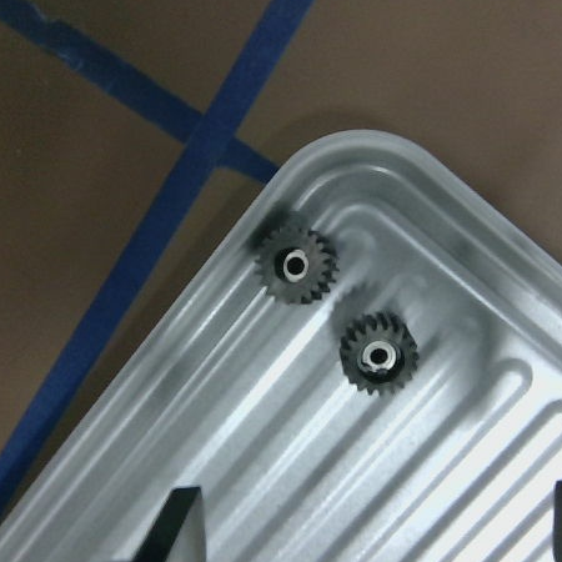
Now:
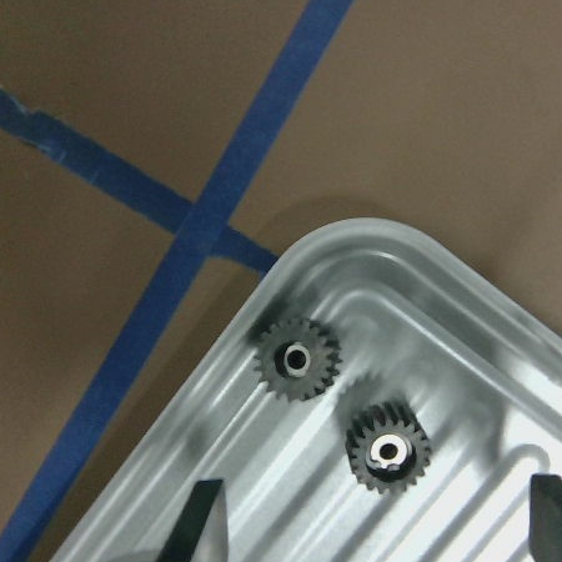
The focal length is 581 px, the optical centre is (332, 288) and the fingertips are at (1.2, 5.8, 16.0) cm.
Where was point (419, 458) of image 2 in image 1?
[407, 363]
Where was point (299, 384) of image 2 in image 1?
[296, 287]
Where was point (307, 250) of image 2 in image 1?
[309, 160]
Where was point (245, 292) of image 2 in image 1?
[248, 200]
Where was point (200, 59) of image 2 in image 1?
out of view
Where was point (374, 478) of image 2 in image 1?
[364, 379]
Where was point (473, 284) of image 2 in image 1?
[471, 203]
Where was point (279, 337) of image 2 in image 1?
[279, 243]
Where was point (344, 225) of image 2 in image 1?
[345, 136]
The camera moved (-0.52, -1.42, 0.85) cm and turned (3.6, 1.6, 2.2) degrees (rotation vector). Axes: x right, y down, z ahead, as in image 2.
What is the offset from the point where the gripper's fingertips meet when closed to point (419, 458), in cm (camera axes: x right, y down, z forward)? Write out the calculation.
In image 1: (407, 363)
Lens distortion: small
With the camera's turn undone = (407, 363) rotated by (-3.6, -1.6, -2.2) degrees = (395, 397)
Disparity in y = 397 - 458 = -61 px
Pixels from centre = 397 - 288 = 109 px
Depth = (focal length * move down - pixels from centre * move ahead) / disparity = (581 * (-1.42) - 109 * 0.85) / (-61) = (-825.02 - 92.65) / (-61) = -917.67 / (-61) = 15.0 cm
Right of the camera = (x - centre x) * depth / focal length = (419 - 332) * 15.0 / 581 = 2.2 cm
Down from the camera = (y - centre y) * depth / focal length = (458 - 288) * 15.0 / 581 = 4.4 cm
From the fingertips = (right, down, depth) - fingertips = (2.2, 4.4, 15.0) - (1.2, 5.8, 16.0) = (1.0, -1.4, -1.0) cm
Is that point where the fingertips would close? maybe
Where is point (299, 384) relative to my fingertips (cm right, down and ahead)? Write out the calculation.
In image 1: (296, 287)
Lens distortion: small
With the camera's turn undone = (296, 287) rotated by (-3.6, -1.6, -2.2) degrees = (280, 325)
Disparity in y = 325 - 384 = -59 px
Pixels from centre = 325 - 288 = 37 px
Depth = (focal length * move down - pixels from centre * move ahead) / disparity = (581 * (-1.42) - 37 * 0.85) / (-59) = (-825.02 - 31.45) / (-59) = -856.47 / (-59) = 14.5 cm
Right of the camera = (x - centre x) * depth / focal length = (299 - 332) * 14.5 / 581 = -0.8 cm
Down from the camera = (y - centre y) * depth / focal length = (384 - 288) * 14.5 / 581 = 2.4 cm
From the fingertips = (right, down, depth) - fingertips = (-0.8, 2.4, 14.5) - (1.2, 5.8, 16.0) = (-2.0, -3.4, -1.5) cm
Is that point where the fingertips would close? no
